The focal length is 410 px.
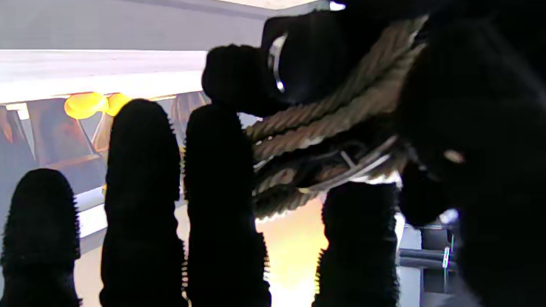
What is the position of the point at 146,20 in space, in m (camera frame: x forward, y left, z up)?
(0.544, 0.174, 0.182)

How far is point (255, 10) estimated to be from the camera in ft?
2.675

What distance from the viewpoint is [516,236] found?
61 mm

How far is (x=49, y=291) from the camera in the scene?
0.094 meters

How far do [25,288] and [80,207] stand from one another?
13.47 inches

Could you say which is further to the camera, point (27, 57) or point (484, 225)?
point (27, 57)

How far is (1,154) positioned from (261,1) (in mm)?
552

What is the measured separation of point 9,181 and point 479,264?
0.392 metres

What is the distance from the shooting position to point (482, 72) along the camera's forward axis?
7.8 cm

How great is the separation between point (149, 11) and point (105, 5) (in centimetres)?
7.7

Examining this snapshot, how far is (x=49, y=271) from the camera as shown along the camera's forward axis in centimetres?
9.6

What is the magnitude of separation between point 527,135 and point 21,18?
1.477 ft

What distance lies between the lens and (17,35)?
376 millimetres

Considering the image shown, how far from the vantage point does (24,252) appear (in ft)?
0.312

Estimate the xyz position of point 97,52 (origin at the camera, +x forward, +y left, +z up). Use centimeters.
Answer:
(45.9, 20.8, 11.9)

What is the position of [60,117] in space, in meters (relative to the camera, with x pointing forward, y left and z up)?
(0.401, 0.224, 0.038)

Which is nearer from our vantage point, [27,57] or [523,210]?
[523,210]

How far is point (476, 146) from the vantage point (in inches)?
2.77

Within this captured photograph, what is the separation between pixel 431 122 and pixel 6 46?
0.417 meters

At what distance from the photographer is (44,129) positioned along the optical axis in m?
0.384
